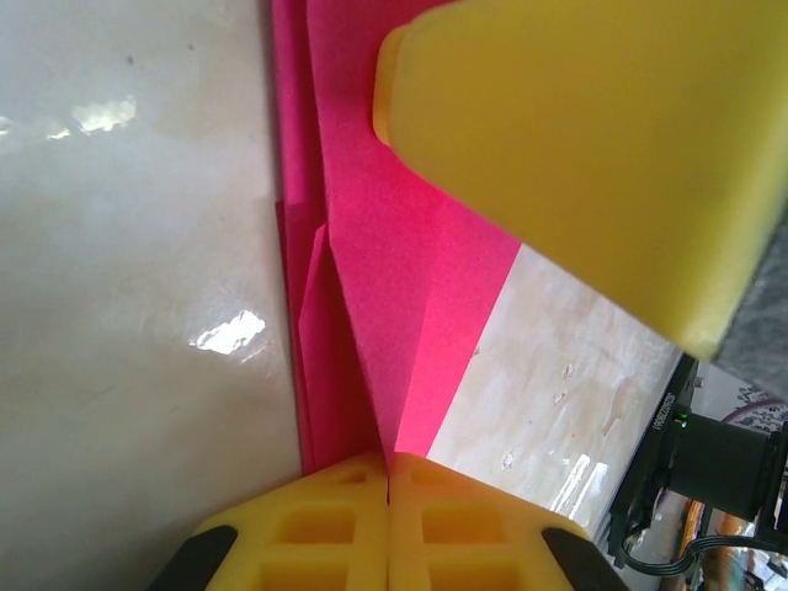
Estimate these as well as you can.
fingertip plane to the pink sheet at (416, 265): 0.5 inches
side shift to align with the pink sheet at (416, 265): 0.2 inches to the right
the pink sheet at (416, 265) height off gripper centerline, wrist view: 1.5 inches up
